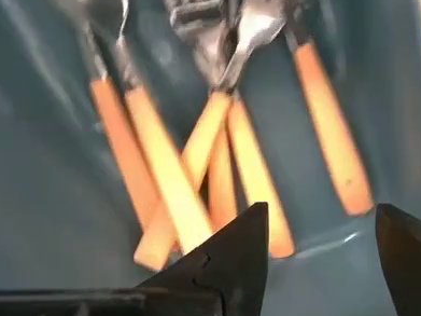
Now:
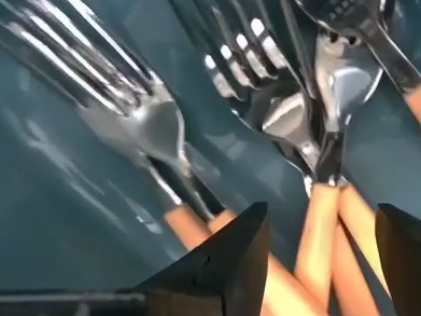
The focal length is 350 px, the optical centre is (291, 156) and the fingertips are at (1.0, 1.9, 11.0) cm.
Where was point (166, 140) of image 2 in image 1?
[110, 22]
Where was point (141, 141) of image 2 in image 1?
[90, 18]
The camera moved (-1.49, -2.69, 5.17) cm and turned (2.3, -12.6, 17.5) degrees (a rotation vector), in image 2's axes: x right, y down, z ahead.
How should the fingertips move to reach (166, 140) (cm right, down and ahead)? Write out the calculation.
Match in image 1: (110, 22)
Lens distortion: small
With the camera's turn undone = (110, 22) rotated by (-2.3, 12.6, -17.5) degrees = (174, 92)
Shift in y = 92 - 140 = -48 px
Pixels from centre = 92 - 156 = -64 px
Depth = (focal length * move down - pixels from centre * move ahead) / shift = (350 * (-2.69) - (-64) * 5.17) / (-48) = (-941.5 - (-330.88)) / (-48) = -610.62 / (-48) = 12.7 cm
Right of the camera = (x - centre x) * depth / focal length = (166 - 291) * 12.7 / 350 = -4.5 cm
Down from the camera = (y - centre y) * depth / focal length = (140 - 156) * 12.7 / 350 = -0.6 cm
Offset = (right, down, depth) - fingertips = (-4.5, -0.6, 12.7) - (1.0, 1.9, 11.0) = (-5.5, -2.5, 1.7) cm
Between the fingers? no
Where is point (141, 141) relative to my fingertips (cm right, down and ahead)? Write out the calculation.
Match in image 1: (90, 18)
Lens distortion: small
With the camera's turn undone = (90, 18) rotated by (-2.3, 12.6, -17.5) degrees = (157, 95)
Shift in y = 95 - 141 = -46 px
Pixels from centre = 95 - 156 = -61 px
Depth = (focal length * move down - pixels from centre * move ahead) / shift = (350 * (-2.69) - (-61) * 5.17) / (-46) = (-941.5 - (-315.37)) / (-46) = -626.13 / (-46) = 13.6 cm
Right of the camera = (x - centre x) * depth / focal length = (141 - 291) * 13.6 / 350 = -5.8 cm
Down from the camera = (y - centre y) * depth / focal length = (141 - 156) * 13.6 / 350 = -0.6 cm
Offset = (right, down, depth) - fingertips = (-5.8, -0.6, 13.6) - (1.0, 1.9, 11.0) = (-6.8, -2.5, 2.6) cm
Between the fingers? no
